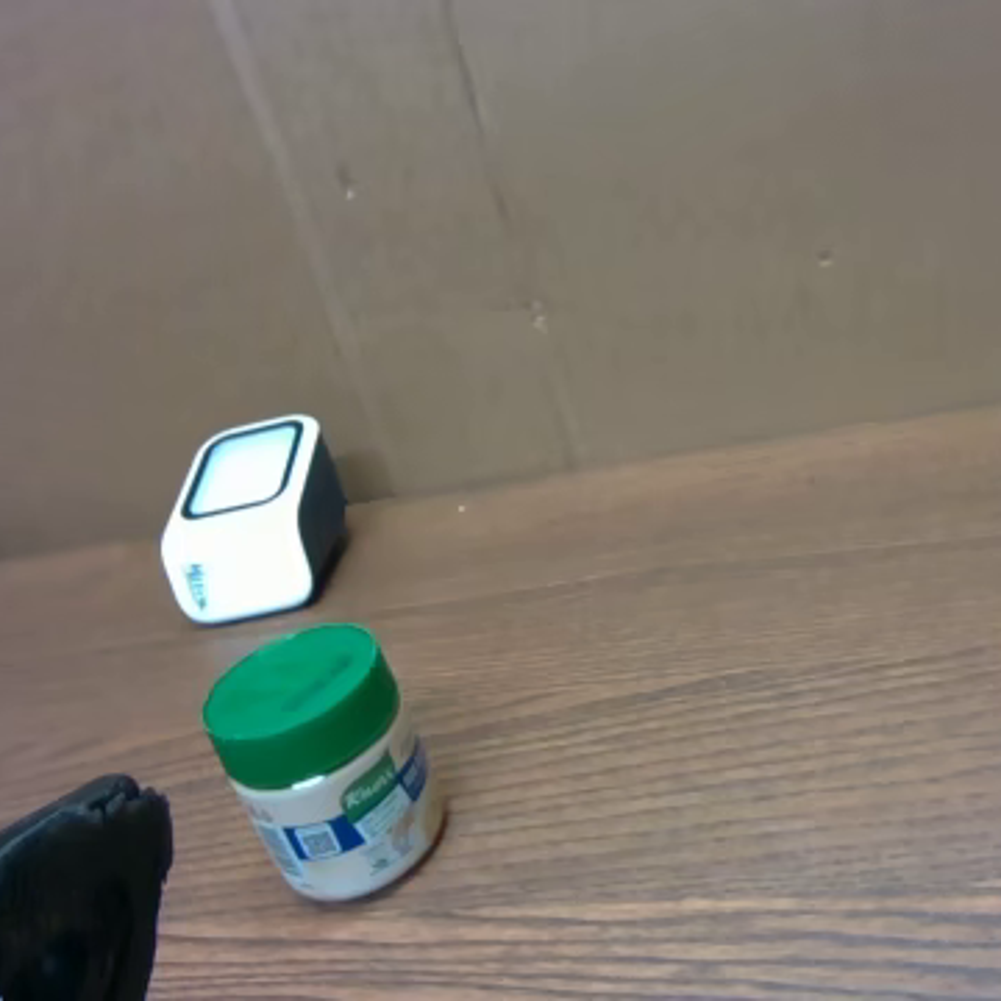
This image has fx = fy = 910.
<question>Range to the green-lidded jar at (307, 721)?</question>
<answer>302 millimeters.</answer>
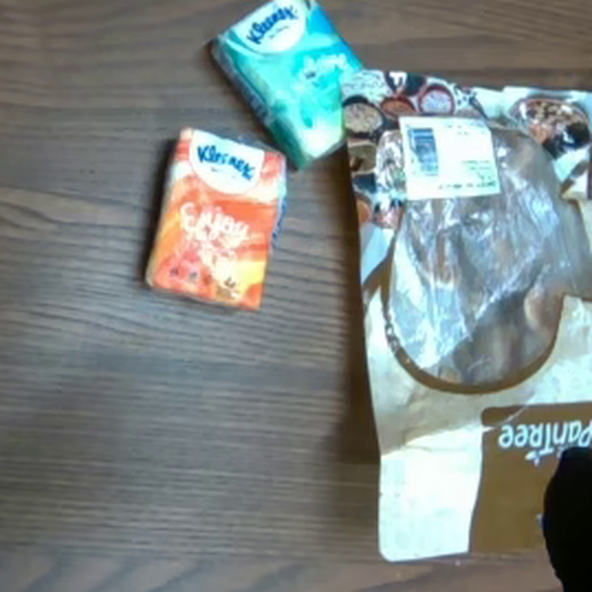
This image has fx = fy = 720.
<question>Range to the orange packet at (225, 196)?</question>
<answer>319 millimeters.</answer>
